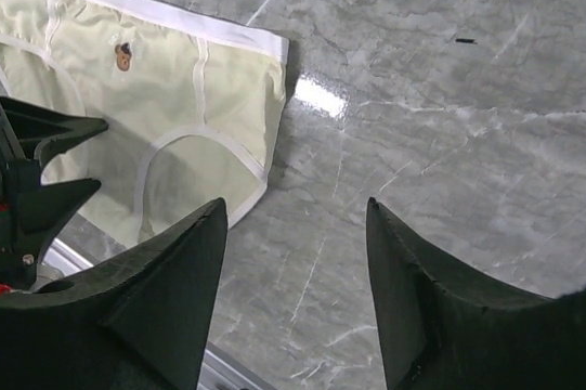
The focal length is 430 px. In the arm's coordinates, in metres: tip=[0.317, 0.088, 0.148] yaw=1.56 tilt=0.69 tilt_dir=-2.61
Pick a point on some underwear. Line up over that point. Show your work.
Underwear: pixel (184, 83)
Where the gripper would land: (390, 127)
Gap right in the picture ≈ -0.156 m
Gap up in the picture ≈ 0.020 m
Picture right, in the arm's axes = (cos(yaw), sin(yaw)) = (cos(1.56), sin(1.56)) = (0.011, 1.000)
Picture up, in the arm's axes = (-sin(yaw), cos(yaw)) = (-1.000, 0.011)
Move = gap right * picture right + gap up * picture up = -0.156 * (0.011, 1.000) + 0.020 * (-1.000, 0.011) = (-0.022, -0.156) m
Goal = tip + move = (0.317, 0.088) + (-0.022, -0.156) = (0.295, -0.068) m
Distance to move = sqrt((-0.022)^2 + (-0.156)^2) = 0.158 m
Lined up before the move (within 0.02 m)? 0.158 >= 0.02, so no
